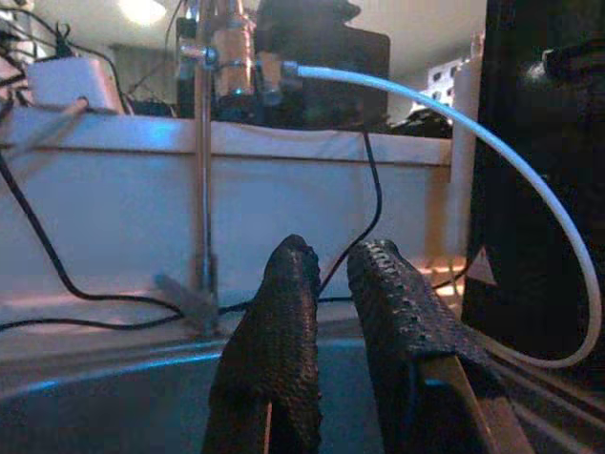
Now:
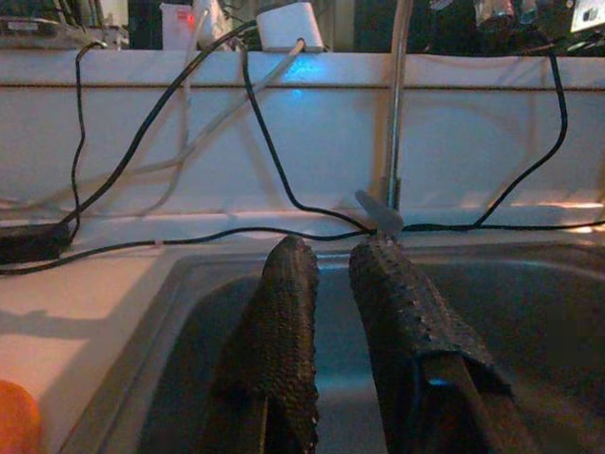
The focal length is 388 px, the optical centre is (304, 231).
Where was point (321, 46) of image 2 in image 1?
[110, 106]
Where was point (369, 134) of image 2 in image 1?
[179, 206]
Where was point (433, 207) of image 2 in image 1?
hidden
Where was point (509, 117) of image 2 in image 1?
[331, 189]
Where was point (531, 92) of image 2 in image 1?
[352, 166]
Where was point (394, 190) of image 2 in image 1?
[209, 268]
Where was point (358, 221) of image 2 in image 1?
[172, 304]
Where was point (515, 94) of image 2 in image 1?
[335, 167]
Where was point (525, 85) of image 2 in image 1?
[342, 158]
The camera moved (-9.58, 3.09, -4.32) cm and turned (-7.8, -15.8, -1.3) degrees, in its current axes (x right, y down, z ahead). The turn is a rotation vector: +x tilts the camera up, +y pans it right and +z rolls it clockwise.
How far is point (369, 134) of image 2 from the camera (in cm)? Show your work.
In image 1: (179, 206)
Lens distortion: small
Corrected for the turn = (179, 206) rotated by (7.8, 15.8, 1.3) degrees = (290, 153)
Shift in x = 290 - 369 = -79 px
Pixels from centre = 290 - 304 = -14 px
Depth = (focal length · move right - pixels from centre · move ahead) / shift = (388 · (-9.58) - (-14) · (-4.32)) / (-79) = (-3717.04 - 60.48) / (-79) = -3777.52 / (-79) = 47.8 cm
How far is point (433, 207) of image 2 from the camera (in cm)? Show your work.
In image 1: hidden, so can't triangulate
Depth by eye ≈ 52.9 cm
